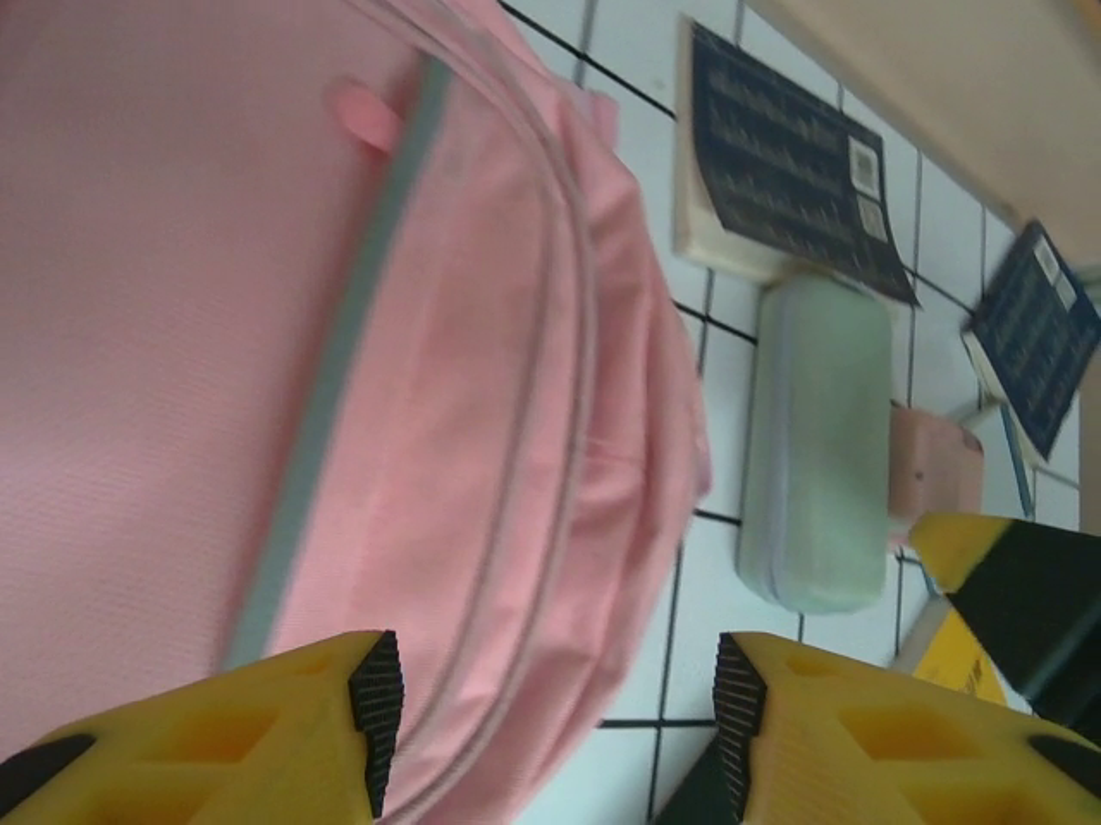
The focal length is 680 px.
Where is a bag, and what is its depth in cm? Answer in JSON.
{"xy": [812, 550], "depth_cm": 32.9}
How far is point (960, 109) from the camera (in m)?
0.494
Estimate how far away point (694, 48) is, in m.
0.362
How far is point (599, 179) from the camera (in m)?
0.258
